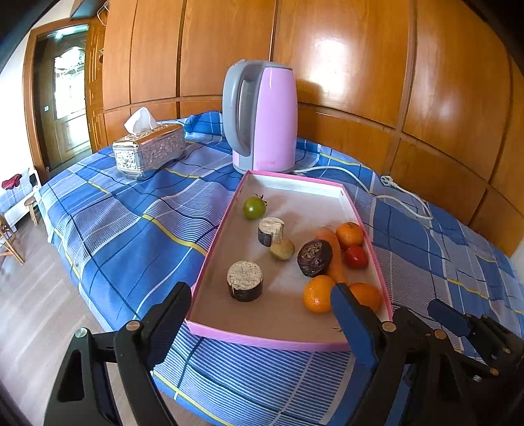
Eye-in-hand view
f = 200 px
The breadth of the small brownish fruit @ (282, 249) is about 2.9 cm.
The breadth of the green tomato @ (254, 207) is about 3.2 cm.
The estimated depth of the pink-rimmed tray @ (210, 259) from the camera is 20.0 cm.
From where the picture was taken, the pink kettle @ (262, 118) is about 32.9 cm away.
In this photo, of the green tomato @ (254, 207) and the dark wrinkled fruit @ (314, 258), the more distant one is the green tomato.
